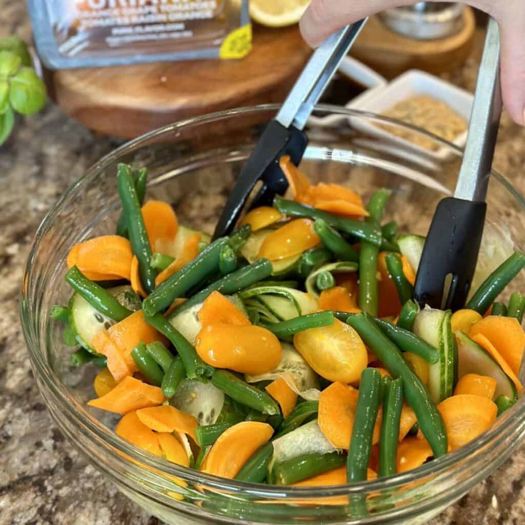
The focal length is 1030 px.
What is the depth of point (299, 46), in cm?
76.5
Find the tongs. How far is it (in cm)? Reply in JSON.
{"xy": [466, 199], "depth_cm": 53.2}
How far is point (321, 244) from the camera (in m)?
0.59
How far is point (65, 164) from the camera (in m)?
0.76
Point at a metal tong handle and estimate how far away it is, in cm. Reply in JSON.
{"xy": [482, 124], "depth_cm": 52.5}
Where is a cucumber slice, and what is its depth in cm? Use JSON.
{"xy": [444, 343], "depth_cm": 51.8}
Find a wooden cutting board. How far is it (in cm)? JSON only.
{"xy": [178, 85], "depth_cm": 72.9}
